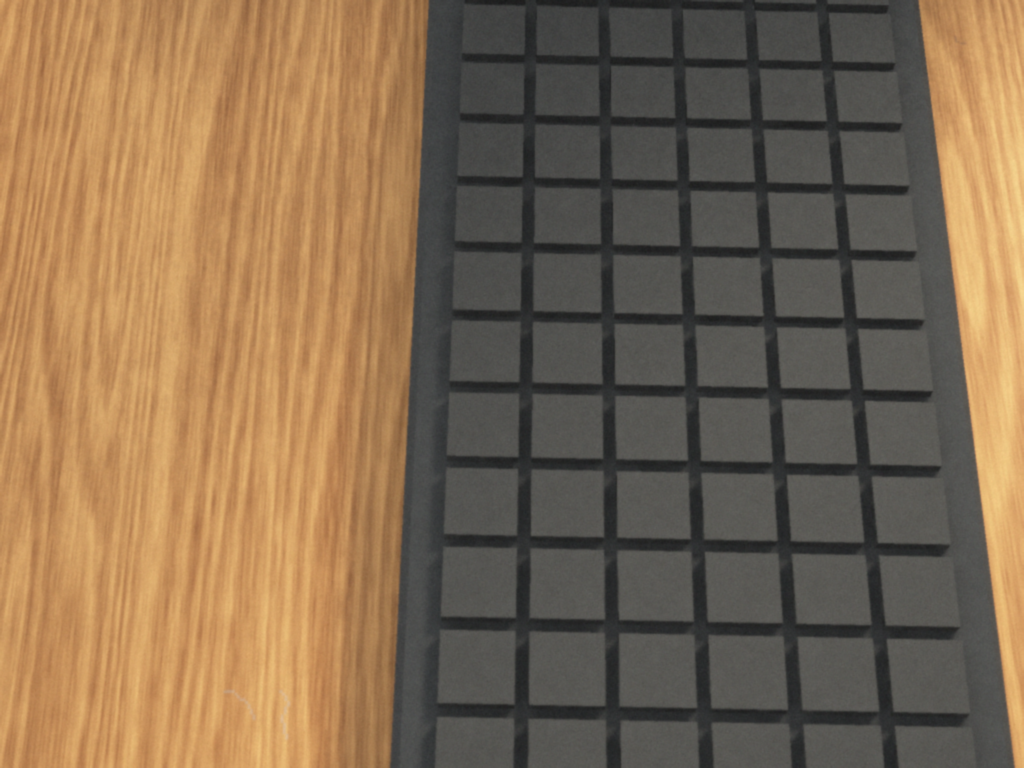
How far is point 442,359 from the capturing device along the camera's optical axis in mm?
393

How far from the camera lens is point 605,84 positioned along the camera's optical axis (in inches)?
16.98

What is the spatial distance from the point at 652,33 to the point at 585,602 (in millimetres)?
157

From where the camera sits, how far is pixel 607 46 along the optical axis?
0.437 m

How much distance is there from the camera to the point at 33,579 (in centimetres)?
38.1

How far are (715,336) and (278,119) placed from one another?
13.2 cm

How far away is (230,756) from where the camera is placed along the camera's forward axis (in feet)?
1.189

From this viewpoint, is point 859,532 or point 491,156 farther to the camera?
point 491,156

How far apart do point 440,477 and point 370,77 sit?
0.413 feet

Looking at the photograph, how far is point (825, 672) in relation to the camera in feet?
1.166

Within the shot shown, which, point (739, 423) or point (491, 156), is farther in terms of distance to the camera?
point (491, 156)

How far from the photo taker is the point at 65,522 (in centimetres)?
38.7

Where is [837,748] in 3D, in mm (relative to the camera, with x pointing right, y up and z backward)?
(67, -75, -348)

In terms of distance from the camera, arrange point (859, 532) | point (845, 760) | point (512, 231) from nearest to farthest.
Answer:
point (845, 760)
point (859, 532)
point (512, 231)

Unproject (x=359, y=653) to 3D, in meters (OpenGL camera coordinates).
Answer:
(-0.034, -0.060, -0.374)

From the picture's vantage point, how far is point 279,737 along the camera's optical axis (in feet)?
1.196

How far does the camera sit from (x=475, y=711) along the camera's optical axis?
1.159 ft

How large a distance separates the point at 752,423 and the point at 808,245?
0.051 metres

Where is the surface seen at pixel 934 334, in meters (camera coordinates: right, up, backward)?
(0.100, 0.012, -0.398)

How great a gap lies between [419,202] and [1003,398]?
149mm

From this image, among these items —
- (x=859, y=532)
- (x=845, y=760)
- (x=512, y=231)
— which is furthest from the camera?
(x=512, y=231)

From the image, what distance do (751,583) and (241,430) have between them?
0.410ft

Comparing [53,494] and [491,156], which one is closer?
[53,494]
